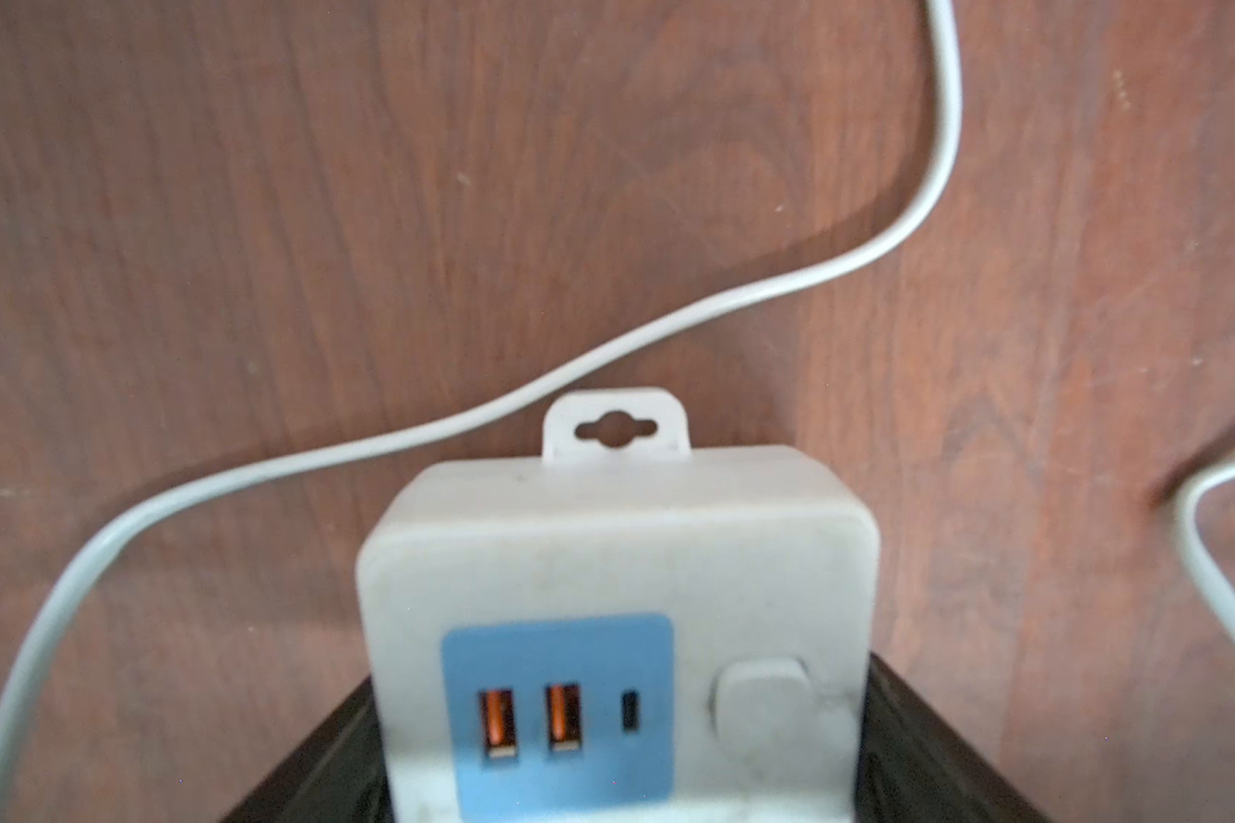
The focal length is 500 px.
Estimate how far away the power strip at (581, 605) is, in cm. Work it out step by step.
Actual size: about 7.0 cm
Edges: (361, 607), (872, 604)
Apparent size = sqrt((872 - 361)^2 + (607 - 604)^2) = 511 px
Distance from the camera = focal length * actual size / apparent size = 500 * 7.0 / 511 = 6.8 cm
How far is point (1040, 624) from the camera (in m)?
0.118
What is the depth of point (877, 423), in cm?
10.3
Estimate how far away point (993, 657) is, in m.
0.119
